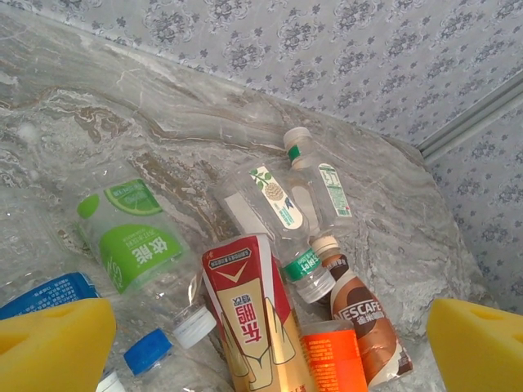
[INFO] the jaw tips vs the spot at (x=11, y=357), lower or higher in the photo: Higher
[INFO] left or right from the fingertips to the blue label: Left
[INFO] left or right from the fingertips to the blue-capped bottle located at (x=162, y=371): Left
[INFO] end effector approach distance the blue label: 8.4 centimetres
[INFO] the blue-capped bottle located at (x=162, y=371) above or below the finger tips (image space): Below
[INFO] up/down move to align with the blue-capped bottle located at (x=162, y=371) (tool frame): Down 16.5 centimetres
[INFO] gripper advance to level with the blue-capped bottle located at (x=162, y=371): 10.0 centimetres
